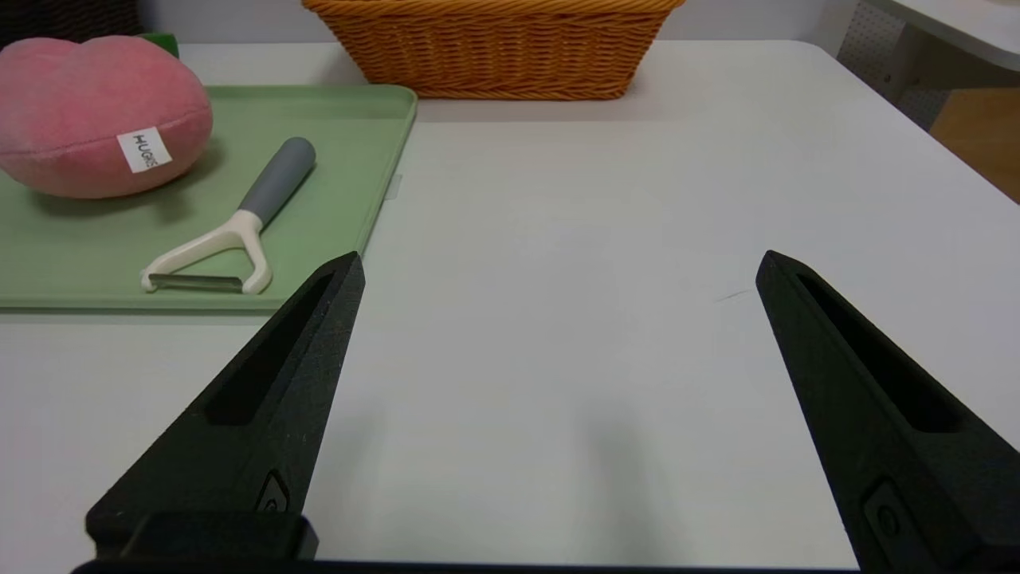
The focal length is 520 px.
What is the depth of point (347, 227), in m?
0.310
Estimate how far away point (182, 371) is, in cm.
23.4
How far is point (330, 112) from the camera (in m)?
0.431
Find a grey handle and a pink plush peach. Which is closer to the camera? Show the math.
Grey handle: pixel (284, 172), depth ≈ 32.7 cm
Pink plush peach: pixel (104, 88), depth ≈ 28.9 cm
Comparison: 28.9 < 32.7
Closer to the camera: pink plush peach
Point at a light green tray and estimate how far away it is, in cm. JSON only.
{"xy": [80, 245], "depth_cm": 30.1}
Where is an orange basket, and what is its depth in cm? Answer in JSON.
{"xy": [458, 49], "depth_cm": 41.0}
